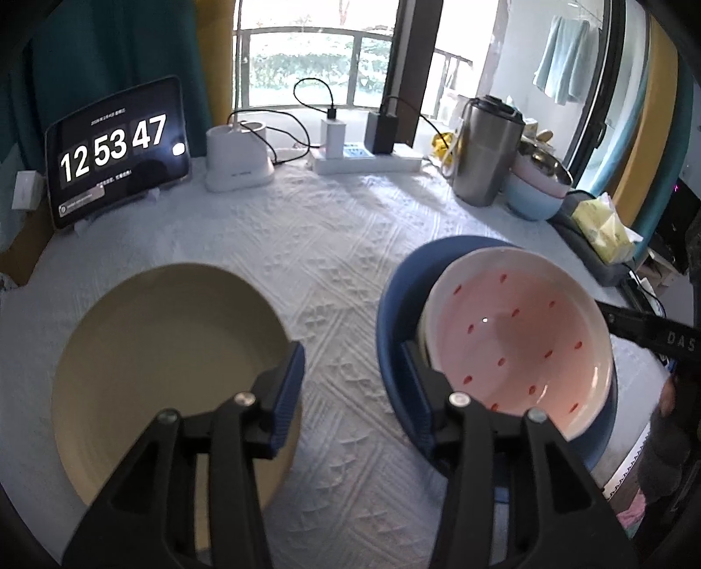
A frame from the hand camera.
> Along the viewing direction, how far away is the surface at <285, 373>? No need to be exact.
Roughly 0.09 m.
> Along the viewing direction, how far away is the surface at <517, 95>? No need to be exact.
Roughly 1.58 m.
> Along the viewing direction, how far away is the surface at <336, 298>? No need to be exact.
Roughly 0.22 m.
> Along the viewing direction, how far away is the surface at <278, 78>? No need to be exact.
Roughly 1.39 m.
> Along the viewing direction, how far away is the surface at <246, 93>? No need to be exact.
Roughly 1.37 m.
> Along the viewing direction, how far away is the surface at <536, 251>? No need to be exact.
Roughly 0.31 m.
